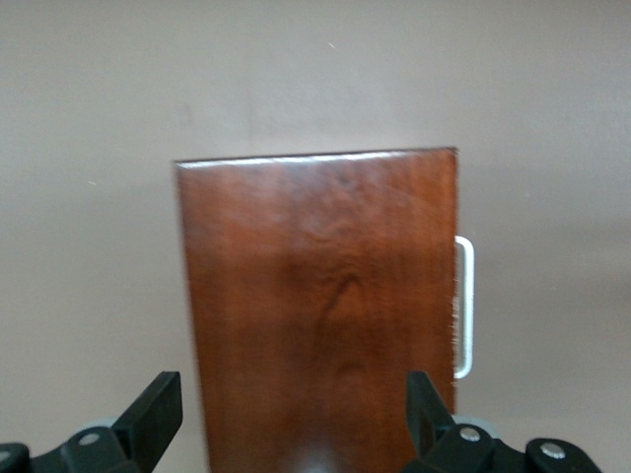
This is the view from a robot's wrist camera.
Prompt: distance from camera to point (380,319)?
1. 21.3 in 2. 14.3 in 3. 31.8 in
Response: 2.

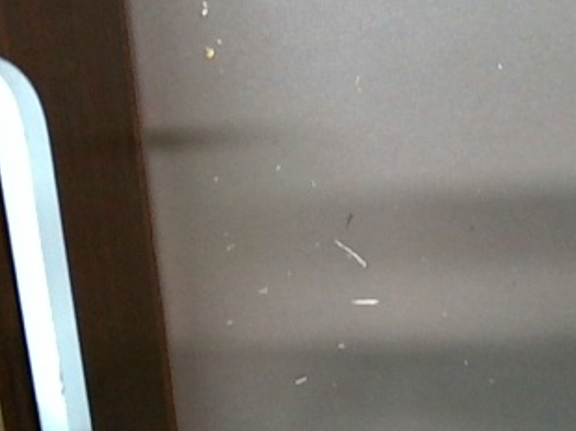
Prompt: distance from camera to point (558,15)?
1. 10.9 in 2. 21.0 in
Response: 1.

